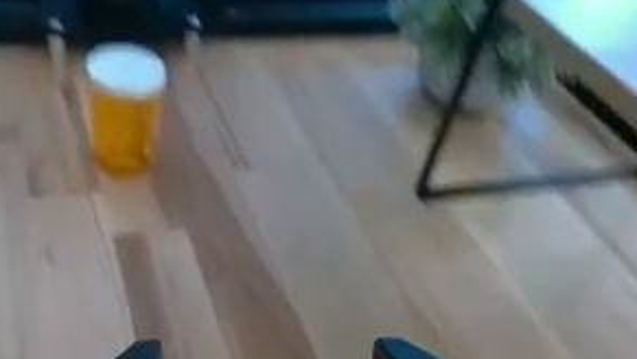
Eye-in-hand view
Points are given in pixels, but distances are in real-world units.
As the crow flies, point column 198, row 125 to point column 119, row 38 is 4.7 inches.
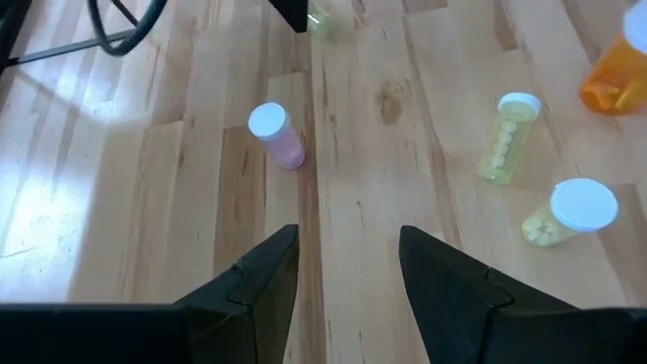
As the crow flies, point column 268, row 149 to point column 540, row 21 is 9.8 inches.
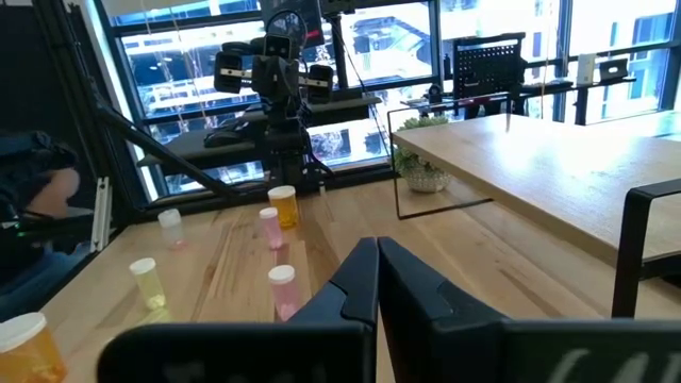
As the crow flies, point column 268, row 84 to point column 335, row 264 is 11.8 inches.
